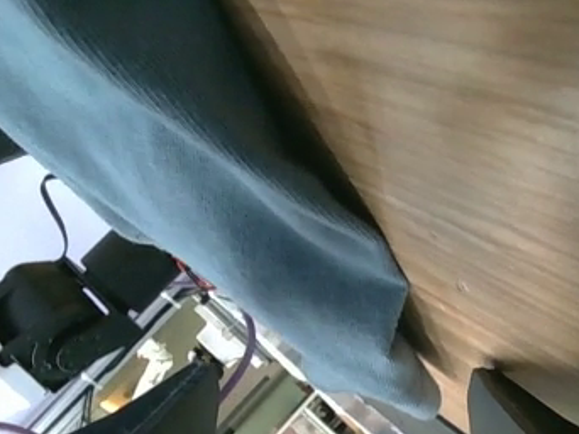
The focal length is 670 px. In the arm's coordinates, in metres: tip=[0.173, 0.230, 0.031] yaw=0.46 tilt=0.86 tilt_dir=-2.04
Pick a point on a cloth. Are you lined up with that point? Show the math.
Cloth: at (61, 4)
Where the gripper would land if lowered straight down: (356, 352)
Gap right in the picture ~ -0.053 m
Gap up in the picture ~ 0.074 m
Picture right, in the arm's axes = (cos(yaw), sin(yaw)) = (cos(0.46), sin(0.46)) = (0.896, 0.444)
Picture up, in the arm's axes = (-sin(yaw), cos(yaw)) = (-0.444, 0.896)
Move = gap right * picture right + gap up * picture up = -0.053 * (0.896, 0.444) + 0.074 * (-0.444, 0.896) = (-0.080, 0.043) m
New position = tip + move = (0.173, 0.230) + (-0.080, 0.043) = (0.093, 0.273) m
Distance to move = sqrt((-0.080)**2 + 0.043**2) = 0.091 m
Lined up (within 0.02 m)? 0.091 >= 0.02, so no
